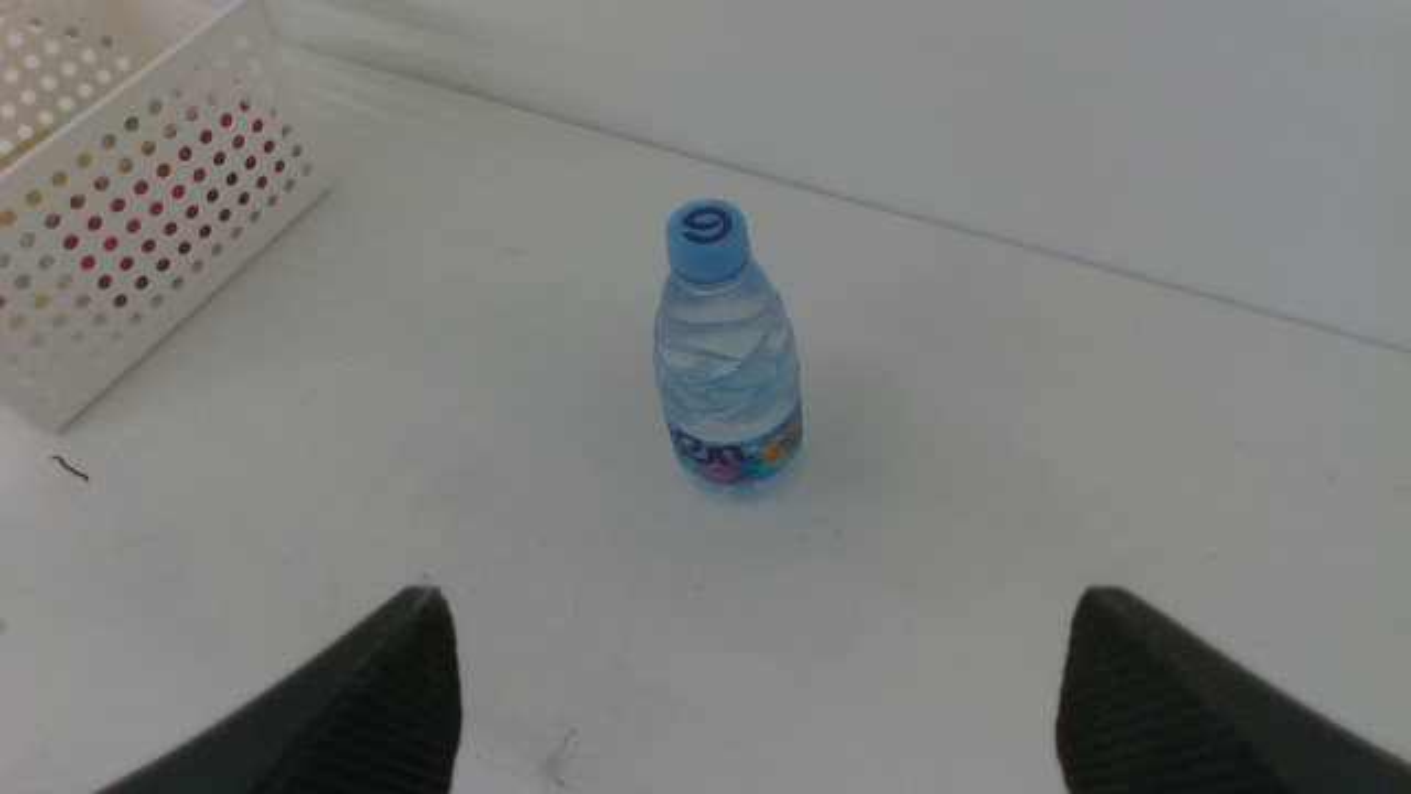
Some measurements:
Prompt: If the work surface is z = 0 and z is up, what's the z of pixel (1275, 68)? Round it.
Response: 14 cm

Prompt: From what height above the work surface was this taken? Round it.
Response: 44 cm

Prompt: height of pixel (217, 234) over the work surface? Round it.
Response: 4 cm

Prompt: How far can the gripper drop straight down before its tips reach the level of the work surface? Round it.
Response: 32 cm

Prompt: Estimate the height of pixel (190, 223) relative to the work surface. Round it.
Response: 6 cm

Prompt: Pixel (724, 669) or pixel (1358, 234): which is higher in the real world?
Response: pixel (1358, 234)

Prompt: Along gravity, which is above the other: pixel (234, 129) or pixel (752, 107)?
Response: pixel (234, 129)

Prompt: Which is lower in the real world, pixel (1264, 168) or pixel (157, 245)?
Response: pixel (157, 245)

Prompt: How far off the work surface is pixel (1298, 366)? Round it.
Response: 0 cm

